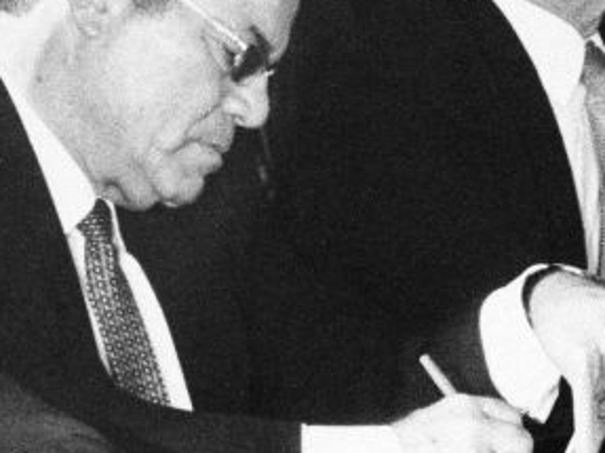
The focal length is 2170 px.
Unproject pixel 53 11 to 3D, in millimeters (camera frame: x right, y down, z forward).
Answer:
(-299, -259, 2613)

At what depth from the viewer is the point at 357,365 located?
3.05m

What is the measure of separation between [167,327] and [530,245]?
0.71 m

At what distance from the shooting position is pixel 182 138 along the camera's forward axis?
2782 mm

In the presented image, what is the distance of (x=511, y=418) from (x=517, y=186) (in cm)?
74

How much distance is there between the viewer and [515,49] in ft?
10.7

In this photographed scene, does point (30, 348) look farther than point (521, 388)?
No

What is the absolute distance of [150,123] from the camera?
2758 mm

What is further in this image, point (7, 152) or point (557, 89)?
point (557, 89)

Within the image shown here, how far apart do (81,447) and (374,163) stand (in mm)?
849

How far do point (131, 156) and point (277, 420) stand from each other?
381 mm

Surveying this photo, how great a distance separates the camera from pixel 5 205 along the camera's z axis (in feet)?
8.41

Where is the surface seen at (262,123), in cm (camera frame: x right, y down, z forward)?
(-5, -14, 286)

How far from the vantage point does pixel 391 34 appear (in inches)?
122

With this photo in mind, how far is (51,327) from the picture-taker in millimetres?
2582

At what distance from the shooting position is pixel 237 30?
8.98 feet

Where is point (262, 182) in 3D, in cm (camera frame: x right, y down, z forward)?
(-5, -6, 291)

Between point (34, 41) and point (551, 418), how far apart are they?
39.3 inches

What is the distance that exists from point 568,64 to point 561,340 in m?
0.61

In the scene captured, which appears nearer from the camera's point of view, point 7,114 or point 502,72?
point 7,114

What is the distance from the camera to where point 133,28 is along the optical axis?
2695 millimetres
